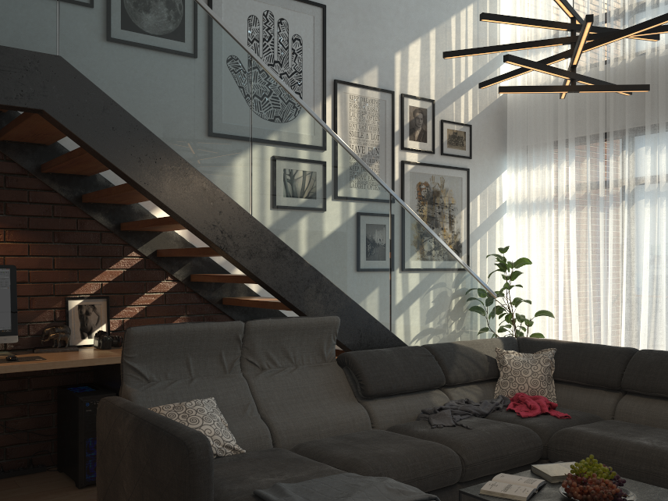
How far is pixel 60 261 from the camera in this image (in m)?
4.46

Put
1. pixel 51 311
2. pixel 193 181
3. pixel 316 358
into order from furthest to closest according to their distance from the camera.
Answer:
pixel 51 311 → pixel 316 358 → pixel 193 181

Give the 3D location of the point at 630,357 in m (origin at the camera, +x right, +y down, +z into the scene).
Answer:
(1.82, 0.66, 4.22)

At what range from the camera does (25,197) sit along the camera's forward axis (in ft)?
14.2

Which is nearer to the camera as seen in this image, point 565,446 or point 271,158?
point 565,446

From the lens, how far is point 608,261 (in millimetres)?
6156

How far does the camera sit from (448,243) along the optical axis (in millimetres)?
6509

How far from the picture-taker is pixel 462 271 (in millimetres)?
4978

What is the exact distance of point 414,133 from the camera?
6279 mm

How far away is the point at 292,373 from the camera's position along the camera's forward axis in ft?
12.7

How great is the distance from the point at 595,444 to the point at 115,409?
235cm

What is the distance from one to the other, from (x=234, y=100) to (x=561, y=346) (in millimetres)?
2658

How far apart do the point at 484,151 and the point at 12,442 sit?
4833 mm

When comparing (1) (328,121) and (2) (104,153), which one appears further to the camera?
(1) (328,121)

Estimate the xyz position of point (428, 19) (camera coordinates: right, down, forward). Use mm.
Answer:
(869, -2127, 6417)

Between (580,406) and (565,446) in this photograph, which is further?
(580,406)

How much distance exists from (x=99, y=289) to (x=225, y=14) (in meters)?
2.21

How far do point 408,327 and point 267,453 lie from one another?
1.73m

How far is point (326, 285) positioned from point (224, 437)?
1295 mm

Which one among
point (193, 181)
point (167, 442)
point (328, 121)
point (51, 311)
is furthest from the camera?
point (328, 121)

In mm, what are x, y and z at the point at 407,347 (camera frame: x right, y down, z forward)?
(466, 614, 4354)

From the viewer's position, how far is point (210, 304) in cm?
507

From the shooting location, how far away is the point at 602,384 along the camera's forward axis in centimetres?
421
